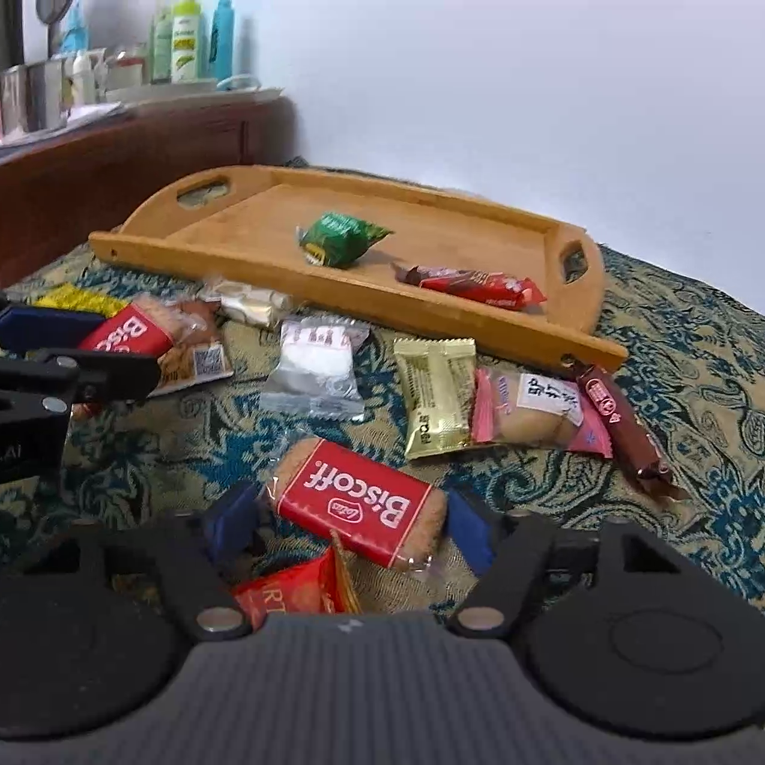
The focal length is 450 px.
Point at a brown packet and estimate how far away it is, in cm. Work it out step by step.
Pixel: (435, 372)
Endpoints: (404, 399), (474, 392)
Apparent size = √((474 − 404)² + (399 − 392)²) = 70 px
True size ≈ 3.1 cm
Distance from the camera = focal length × true size ÷ apparent size = 450 × 3.1 ÷ 70 = 19.9 cm
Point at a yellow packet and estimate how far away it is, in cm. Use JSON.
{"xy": [65, 296], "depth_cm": 25.2}
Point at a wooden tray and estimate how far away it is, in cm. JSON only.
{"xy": [238, 236], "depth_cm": 33.5}
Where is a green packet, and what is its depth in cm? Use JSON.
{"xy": [335, 239], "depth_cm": 27.3}
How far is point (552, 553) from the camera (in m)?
0.08
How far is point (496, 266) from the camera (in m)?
0.32
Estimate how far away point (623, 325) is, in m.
0.29
